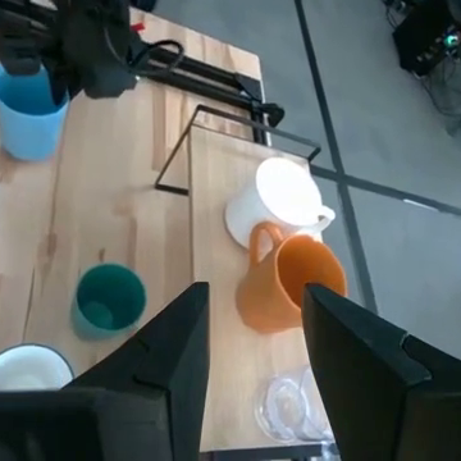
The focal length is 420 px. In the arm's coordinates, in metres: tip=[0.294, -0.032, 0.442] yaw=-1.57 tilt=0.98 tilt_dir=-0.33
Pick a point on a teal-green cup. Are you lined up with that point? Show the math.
Teal-green cup: at (110, 293)
Where the gripper would land if it went straight down: (57, 432)
Gap right in the picture ≈ 0.028 m
Gap up in the picture ≈ 0.156 m
Picture right, in the arm's axes = (cos(yaw), sin(yaw)) = (cos(-1.57), sin(-1.57)) = (0.001, -1.000)
Picture up, in the arm's axes = (-sin(yaw), cos(yaw)) = (1.000, 0.001)
Move = gap right × picture right + gap up × picture up = 0.028 × (0.001, -1.000) + 0.156 × (1.000, 0.001) = (0.156, -0.028) m
Goal = tip + move = (0.294, -0.032) + (0.156, -0.028) = (0.450, -0.060) m
Distance to move = √(0.156² + (-0.028)²) = 0.158 m
Lined up (within 0.02 m)? 0.158 ≥ 0.02, so no
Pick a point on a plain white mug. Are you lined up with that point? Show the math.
Plain white mug: at (278, 199)
Where the gripper would land if it went straight down: (57, 432)
Gap right in the picture ≈ 0.155 m
Gap up in the picture ≈ 0.216 m
Picture right, in the arm's axes = (cos(yaw), sin(yaw)) = (cos(-1.57), sin(-1.57)) = (0.001, -1.000)
Picture up, in the arm's axes = (-sin(yaw), cos(yaw)) = (1.000, 0.001)
Move = gap right × picture right + gap up × picture up = 0.155 × (0.001, -1.000) + 0.216 × (1.000, 0.001) = (0.216, -0.155) m
Goal = tip + move = (0.294, -0.032) + (0.216, -0.155) = (0.510, -0.187) m
Distance to move = √(0.216² + (-0.155)²) = 0.266 m
Lined up (within 0.02 m)? 0.266 ≥ 0.02, so no
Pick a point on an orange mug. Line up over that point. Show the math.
Orange mug: at (301, 263)
Where the gripper would land if it went straight down: (57, 432)
Gap right in the picture ≈ 0.195 m
Gap up in the picture ≈ 0.159 m
Picture right, in the arm's axes = (cos(yaw), sin(yaw)) = (cos(-1.57), sin(-1.57)) = (0.001, -1.000)
Picture up, in the arm's axes = (-sin(yaw), cos(yaw)) = (1.000, 0.001)
Move = gap right × picture right + gap up × picture up = 0.195 × (0.001, -1.000) + 0.159 × (1.000, 0.001) = (0.159, -0.195) m
Goal = tip + move = (0.294, -0.032) + (0.159, -0.195) = (0.453, -0.227) m
Distance to move = √(0.159² + (-0.195)²) = 0.252 m
Lined up already (within 0.02 m)? 0.252 ≥ 0.02, so no
